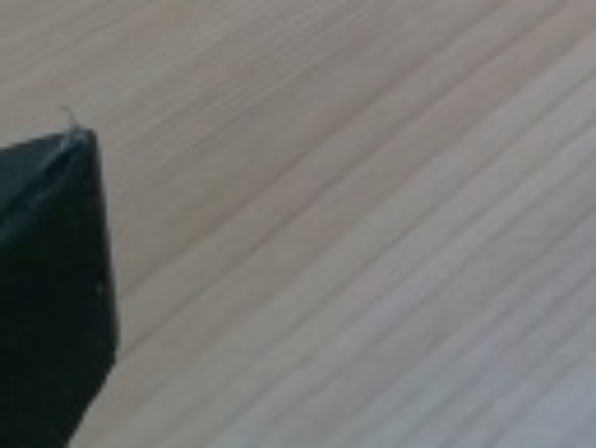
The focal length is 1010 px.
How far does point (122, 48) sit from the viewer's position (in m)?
0.250

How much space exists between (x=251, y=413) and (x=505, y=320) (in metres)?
0.051

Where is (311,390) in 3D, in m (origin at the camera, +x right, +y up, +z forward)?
(0.003, -0.031, 0.198)

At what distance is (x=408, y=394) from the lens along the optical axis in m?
0.192

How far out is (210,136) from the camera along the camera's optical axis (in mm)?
232

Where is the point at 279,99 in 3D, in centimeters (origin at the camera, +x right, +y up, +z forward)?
(-0.4, 2.9, 23.2)

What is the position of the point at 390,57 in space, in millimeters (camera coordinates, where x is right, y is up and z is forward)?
(22, 39, 231)

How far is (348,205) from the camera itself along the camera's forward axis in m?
0.215

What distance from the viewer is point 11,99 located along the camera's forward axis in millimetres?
250

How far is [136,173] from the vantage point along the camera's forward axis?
0.231 metres

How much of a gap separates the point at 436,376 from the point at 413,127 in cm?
5.7

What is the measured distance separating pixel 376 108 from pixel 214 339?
62 millimetres

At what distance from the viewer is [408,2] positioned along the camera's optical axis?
237 mm

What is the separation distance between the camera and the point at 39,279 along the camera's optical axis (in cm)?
8.5

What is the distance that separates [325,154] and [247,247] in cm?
2.7

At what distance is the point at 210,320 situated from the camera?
210 mm
